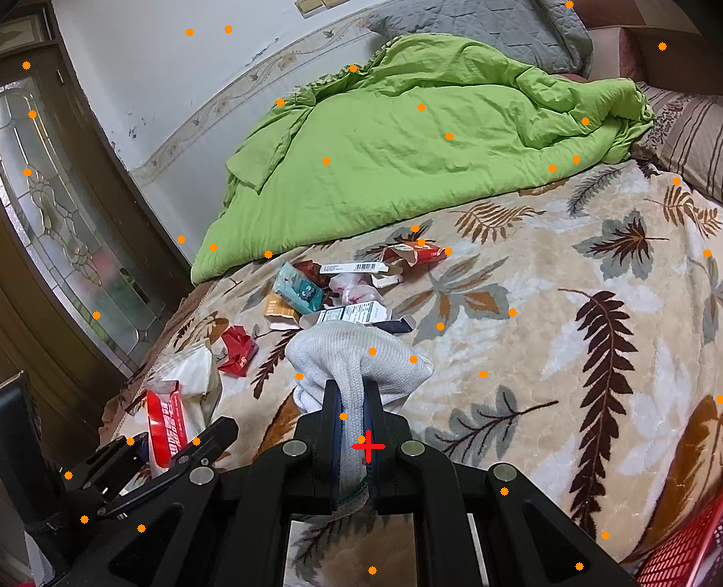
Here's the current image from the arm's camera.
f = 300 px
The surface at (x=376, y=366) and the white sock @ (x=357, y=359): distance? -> ~0.4 inches
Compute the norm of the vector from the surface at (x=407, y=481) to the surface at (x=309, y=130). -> ~31.0 inches
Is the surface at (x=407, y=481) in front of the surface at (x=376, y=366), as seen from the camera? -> yes
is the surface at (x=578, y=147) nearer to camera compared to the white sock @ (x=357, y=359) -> no
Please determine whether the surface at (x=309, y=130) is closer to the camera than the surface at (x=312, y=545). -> no
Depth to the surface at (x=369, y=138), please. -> ~25.0 inches
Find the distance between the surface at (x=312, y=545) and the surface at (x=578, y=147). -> ~28.9 inches
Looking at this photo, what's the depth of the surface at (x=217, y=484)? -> ~2.3 inches
